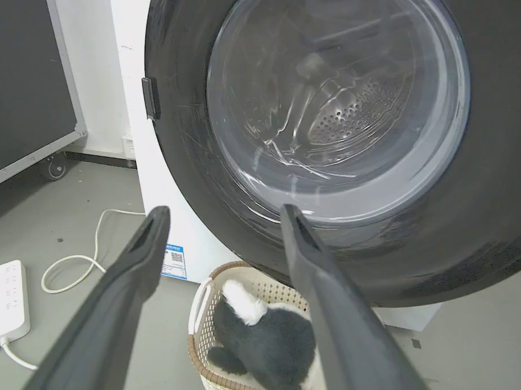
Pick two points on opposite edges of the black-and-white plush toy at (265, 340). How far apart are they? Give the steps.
True size ≈ 12.8 cm
Endpoints: (251, 374), (282, 303)
Size in the image = √((282 − 251)² + (374 − 303)²) = 77 px
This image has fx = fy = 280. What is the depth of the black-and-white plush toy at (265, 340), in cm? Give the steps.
Distance = focal length × true size ÷ size in the image = 280 × 12.8 ÷ 77 = 46.5 cm
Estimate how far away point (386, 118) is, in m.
0.40
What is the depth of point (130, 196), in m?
1.05
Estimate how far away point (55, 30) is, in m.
0.97
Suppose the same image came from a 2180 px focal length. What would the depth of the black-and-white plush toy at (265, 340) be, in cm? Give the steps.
Distance = focal length × true size ÷ size in the image = 2180 × 12.8 ÷ 77 = 362.4 cm
